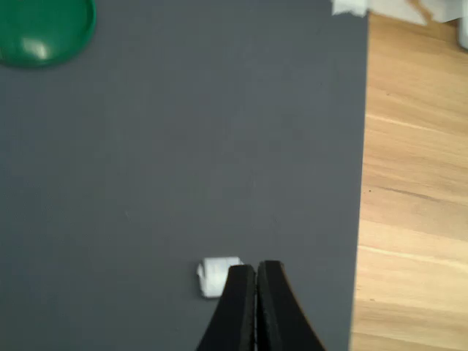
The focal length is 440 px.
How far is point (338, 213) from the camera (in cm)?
33.1
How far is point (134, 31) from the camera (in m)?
0.335
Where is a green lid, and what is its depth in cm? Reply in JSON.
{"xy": [44, 30], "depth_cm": 31.4}
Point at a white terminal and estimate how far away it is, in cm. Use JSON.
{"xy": [216, 276], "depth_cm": 28.6}
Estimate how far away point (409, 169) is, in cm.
35.9
